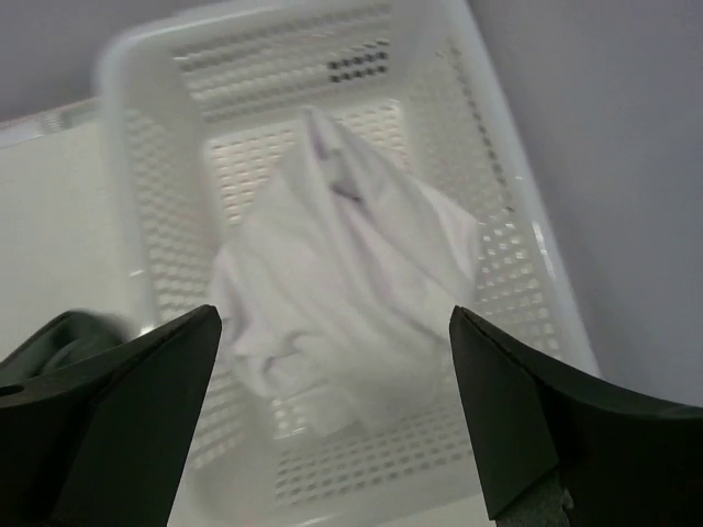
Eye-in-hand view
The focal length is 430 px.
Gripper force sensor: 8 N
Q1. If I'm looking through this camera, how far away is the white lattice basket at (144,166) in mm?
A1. ~304 mm.

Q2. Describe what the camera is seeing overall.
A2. The camera looks down at a white plastic basket with perforated sides and base, with a crumpled piece of white cloth lying in it. Two black gripper fingers reach in from the lower corners, and a dark, blurry item is partly visible at the left. Plain grey areas and a pale surface surround the basket.

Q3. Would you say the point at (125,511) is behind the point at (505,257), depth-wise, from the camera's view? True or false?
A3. False.

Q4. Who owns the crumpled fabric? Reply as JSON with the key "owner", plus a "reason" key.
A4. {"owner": null, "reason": "The photo can't show who owns it, so I can't tell."}

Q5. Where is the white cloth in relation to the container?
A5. The white cloth is in the white plastic basket.

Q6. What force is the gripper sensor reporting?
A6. 8 N

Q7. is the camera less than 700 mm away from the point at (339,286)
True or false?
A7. True.

